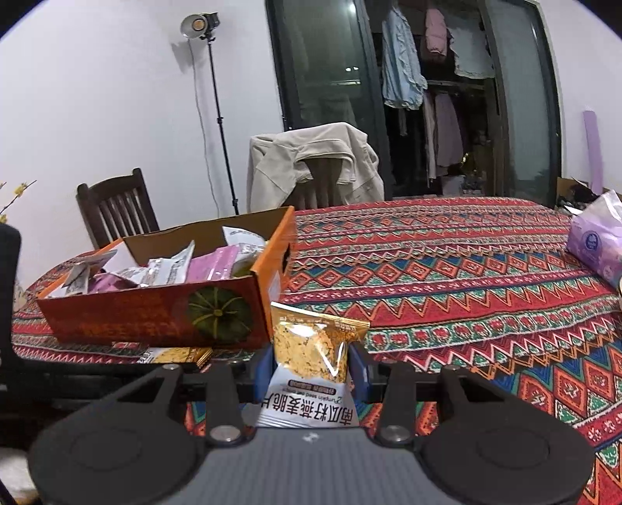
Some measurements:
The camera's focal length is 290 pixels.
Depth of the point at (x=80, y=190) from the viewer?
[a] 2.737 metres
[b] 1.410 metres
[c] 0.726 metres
[c] 0.726 metres
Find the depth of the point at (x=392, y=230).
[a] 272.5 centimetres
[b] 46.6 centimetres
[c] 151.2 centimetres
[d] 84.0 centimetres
[b] 46.6 centimetres
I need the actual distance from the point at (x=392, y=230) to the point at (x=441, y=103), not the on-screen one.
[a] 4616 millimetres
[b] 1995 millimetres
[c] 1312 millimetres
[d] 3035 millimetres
[d] 3035 millimetres
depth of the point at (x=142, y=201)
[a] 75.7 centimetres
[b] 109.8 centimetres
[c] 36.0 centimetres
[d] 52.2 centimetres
[b] 109.8 centimetres
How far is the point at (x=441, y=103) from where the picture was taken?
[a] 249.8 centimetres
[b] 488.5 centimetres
[a] 249.8 centimetres
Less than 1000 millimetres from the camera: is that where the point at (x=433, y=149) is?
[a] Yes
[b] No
[b] No
